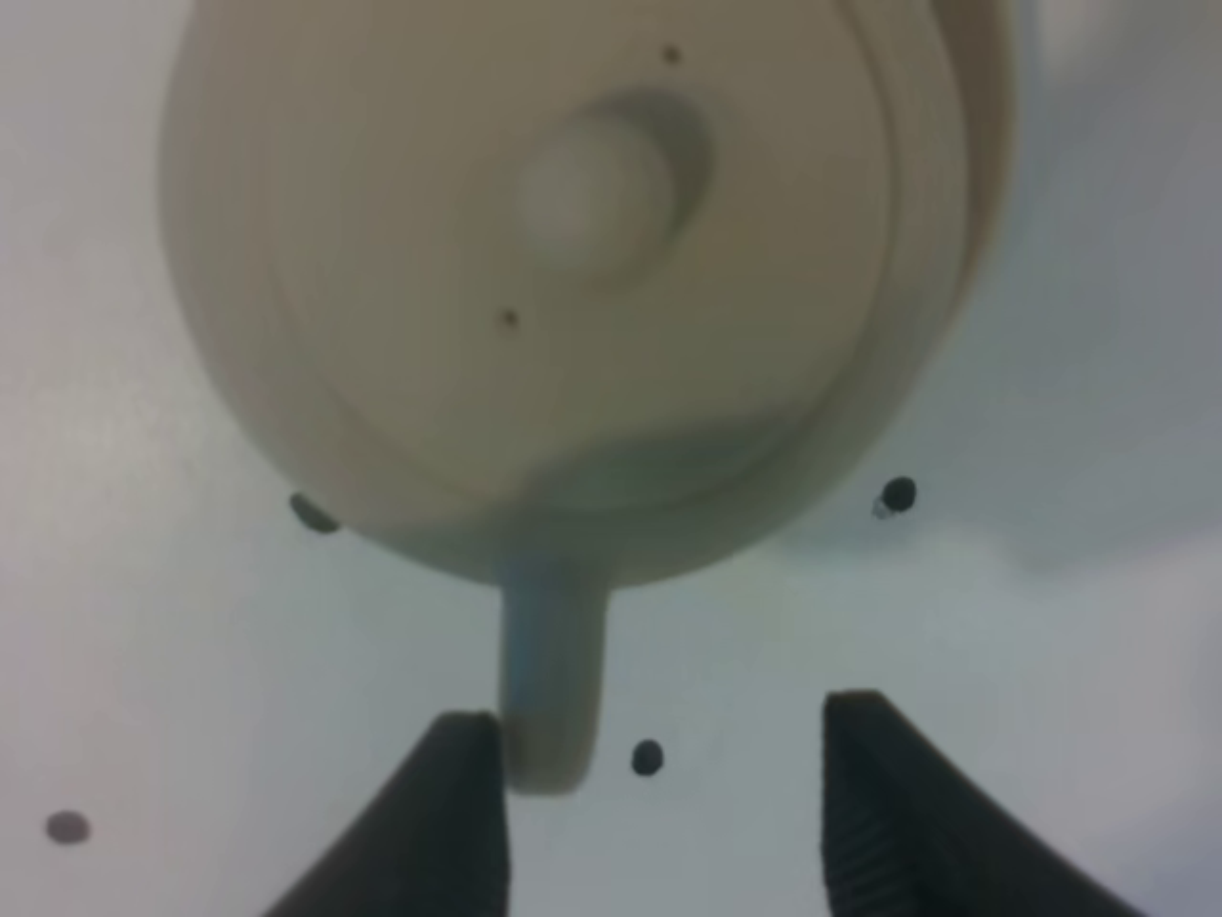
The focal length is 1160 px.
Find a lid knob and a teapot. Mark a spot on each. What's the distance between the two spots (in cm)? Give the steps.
Lid knob: at (596, 182), depth ≈ 16.1 cm
Teapot: at (573, 249), depth ≈ 16.4 cm
Difference in the image plane ≈ 0.9 cm
Depth difference = 16.4 - 16.1 = 0.3 cm
Distance = sqrt(difference in the image plane^2 + depth difference^2) = sqrt(0.9^2 + 0.3^2) = 0.9 cm
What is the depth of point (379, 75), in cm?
15.7
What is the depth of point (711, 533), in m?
0.18
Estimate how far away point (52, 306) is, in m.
0.17
